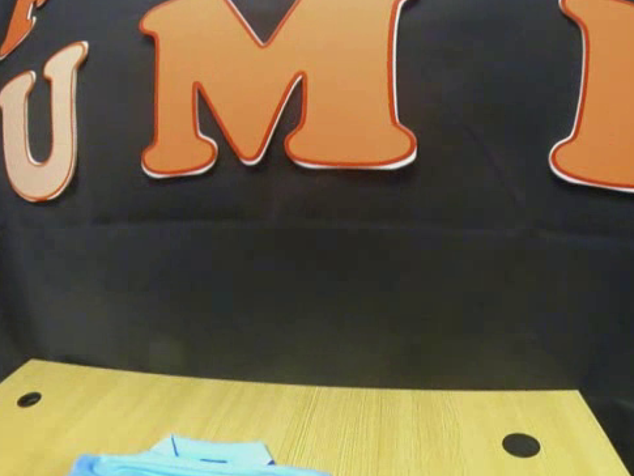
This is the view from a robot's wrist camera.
I need to know if the table at column 432, row 454 is closer than 200 millimeters to the camera.
=> no
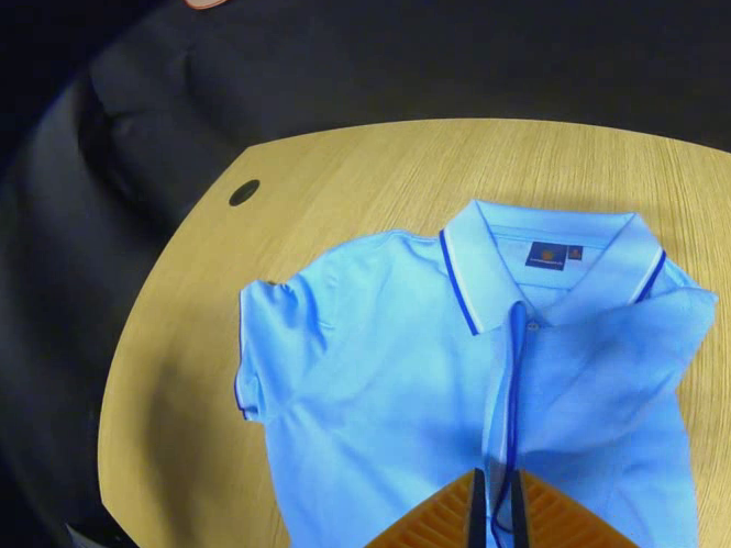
I need to know if the surface at column 379, row 327 is closer than 100 millimeters to the camera.
=> no
